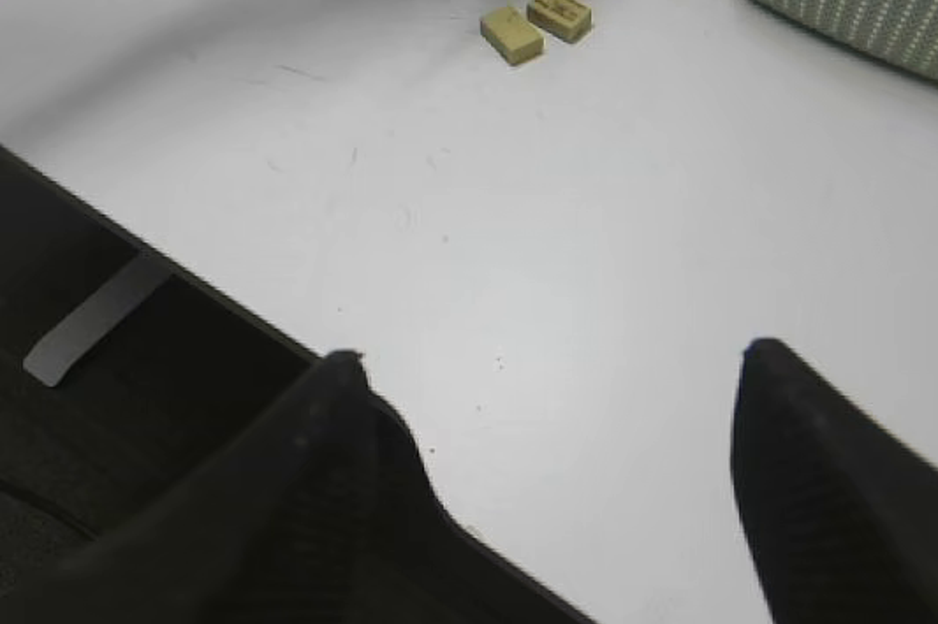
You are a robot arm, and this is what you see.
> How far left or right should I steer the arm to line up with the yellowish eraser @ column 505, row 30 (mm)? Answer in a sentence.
To line the gripper up with the yellowish eraser @ column 505, row 30, it needs to move 22 mm left.
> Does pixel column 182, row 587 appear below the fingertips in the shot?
Yes.
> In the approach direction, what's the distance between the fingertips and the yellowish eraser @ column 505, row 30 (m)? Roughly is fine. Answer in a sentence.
Measured along the approach axis, the fingertips are short of the yellowish eraser @ column 505, row 30 by 0.38 m.
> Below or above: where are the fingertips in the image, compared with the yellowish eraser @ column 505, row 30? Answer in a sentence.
In the image, the fingertips are below the yellowish eraser @ column 505, row 30.
